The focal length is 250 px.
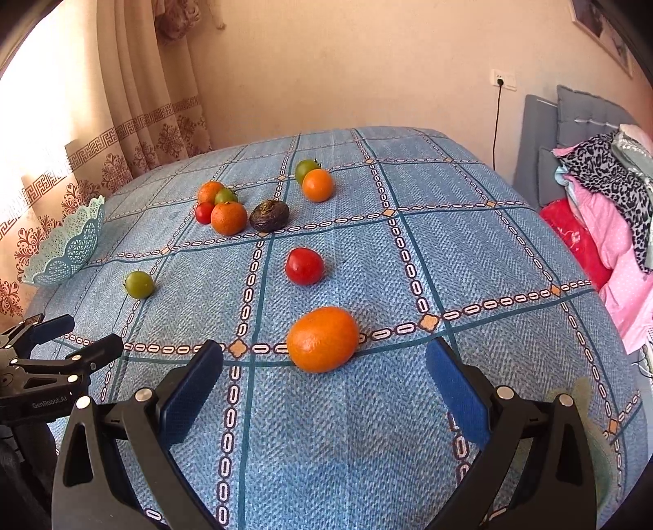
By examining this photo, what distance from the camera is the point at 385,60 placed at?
81.0 centimetres

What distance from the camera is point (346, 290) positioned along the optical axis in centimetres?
18.1

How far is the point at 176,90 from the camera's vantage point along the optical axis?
0.77m

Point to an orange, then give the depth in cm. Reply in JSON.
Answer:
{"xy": [323, 339], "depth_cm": 12.7}

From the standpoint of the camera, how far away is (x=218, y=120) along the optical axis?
992mm

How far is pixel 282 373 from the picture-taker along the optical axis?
0.14 m

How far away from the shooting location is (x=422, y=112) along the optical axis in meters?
0.96

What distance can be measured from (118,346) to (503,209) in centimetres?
38.3

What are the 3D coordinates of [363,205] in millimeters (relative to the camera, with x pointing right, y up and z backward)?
(41, 68, -260)

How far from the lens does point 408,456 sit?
96 mm

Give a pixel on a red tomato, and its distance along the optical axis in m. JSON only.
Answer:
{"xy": [304, 266], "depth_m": 0.180}

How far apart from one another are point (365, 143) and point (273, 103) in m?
0.84

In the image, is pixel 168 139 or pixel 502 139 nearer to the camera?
pixel 168 139

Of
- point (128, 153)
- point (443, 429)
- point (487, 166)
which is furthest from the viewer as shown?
point (128, 153)

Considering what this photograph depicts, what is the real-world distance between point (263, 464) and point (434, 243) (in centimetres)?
20.1

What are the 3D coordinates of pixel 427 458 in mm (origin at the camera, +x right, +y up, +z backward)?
(52, -96, -92)

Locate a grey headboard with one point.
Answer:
(571, 135)

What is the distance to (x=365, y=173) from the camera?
30.8 cm

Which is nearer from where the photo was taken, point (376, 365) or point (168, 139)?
point (376, 365)

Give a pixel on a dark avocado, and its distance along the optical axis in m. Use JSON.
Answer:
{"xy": [269, 215], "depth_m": 0.237}

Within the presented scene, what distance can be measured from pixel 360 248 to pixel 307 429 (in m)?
0.14
